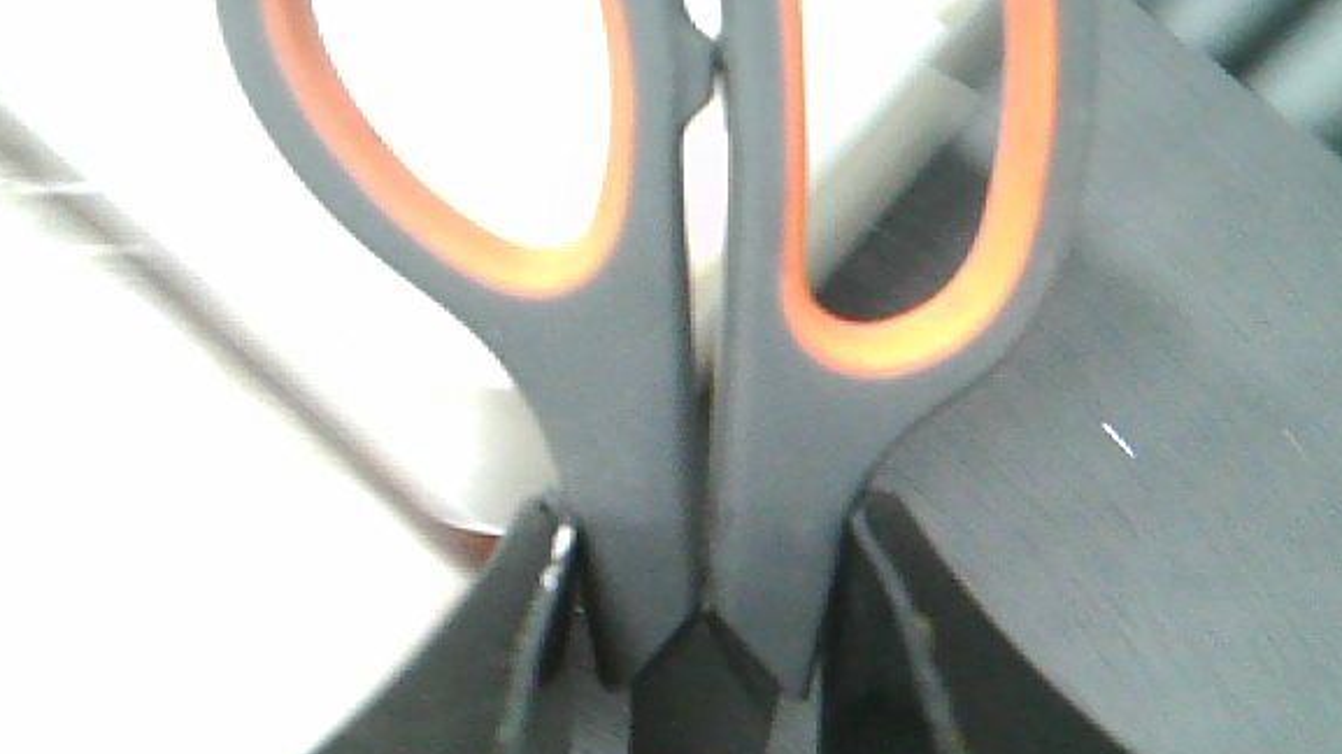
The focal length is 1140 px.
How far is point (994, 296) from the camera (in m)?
0.100
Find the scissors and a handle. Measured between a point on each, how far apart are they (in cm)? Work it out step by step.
Scissors: pixel (708, 520), depth ≈ 10.6 cm
Handle: pixel (584, 317), depth ≈ 10.0 cm
Difference in the image plane ≈ 2.2 cm
Depth difference = 10.6 - 10.0 = 0.6 cm
Distance = sqrt(difference in the image plane^2 + depth difference^2) = sqrt(2.2^2 + 0.6^2) = 2.3 cm
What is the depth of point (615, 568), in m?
0.105
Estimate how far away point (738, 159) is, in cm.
9.7
